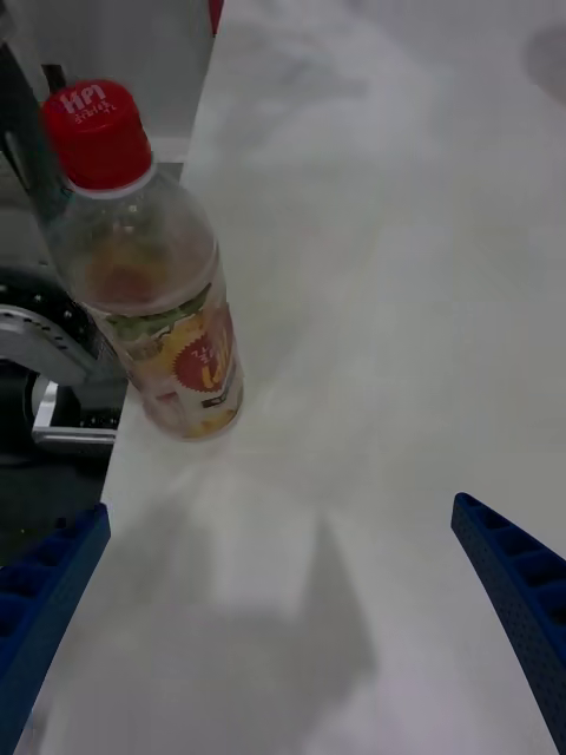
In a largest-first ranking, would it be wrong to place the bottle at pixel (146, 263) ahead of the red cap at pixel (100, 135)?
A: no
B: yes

A: no

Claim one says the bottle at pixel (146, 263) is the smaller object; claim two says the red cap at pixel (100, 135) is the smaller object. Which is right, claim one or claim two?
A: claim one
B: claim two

B: claim two

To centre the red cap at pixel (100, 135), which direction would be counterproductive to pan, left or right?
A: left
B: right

B: right

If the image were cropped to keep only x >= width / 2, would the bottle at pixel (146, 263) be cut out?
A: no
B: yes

B: yes

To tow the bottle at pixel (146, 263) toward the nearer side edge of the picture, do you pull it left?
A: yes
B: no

A: yes

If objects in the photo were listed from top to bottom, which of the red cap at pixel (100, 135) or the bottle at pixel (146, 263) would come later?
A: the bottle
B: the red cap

A: the bottle

